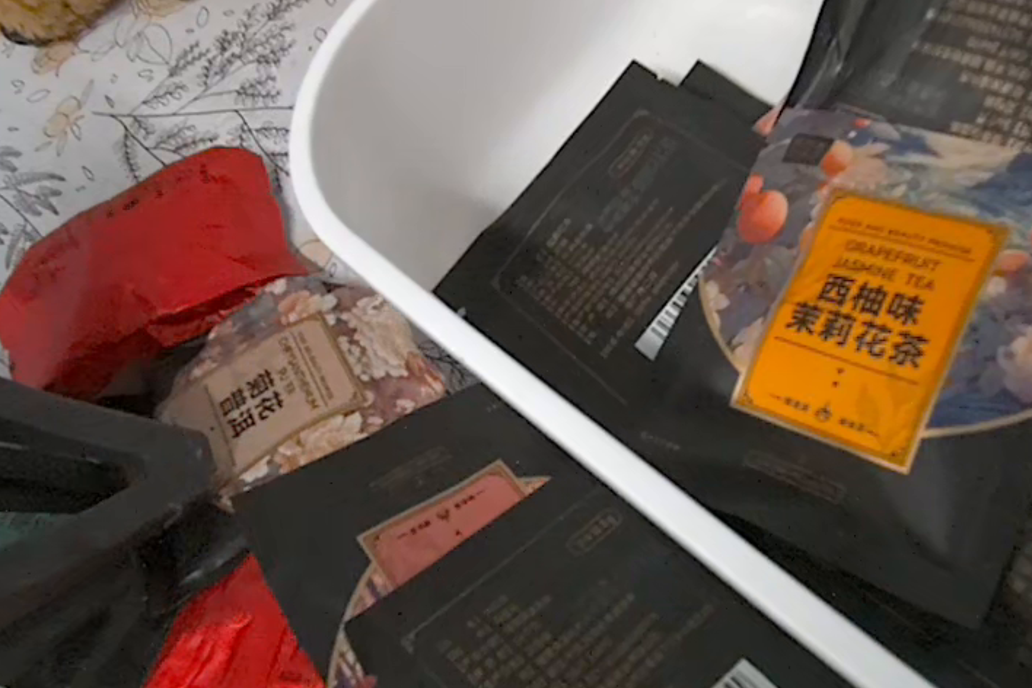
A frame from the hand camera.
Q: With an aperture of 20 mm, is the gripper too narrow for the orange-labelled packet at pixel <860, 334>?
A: Yes
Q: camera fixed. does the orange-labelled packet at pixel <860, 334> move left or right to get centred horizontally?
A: left
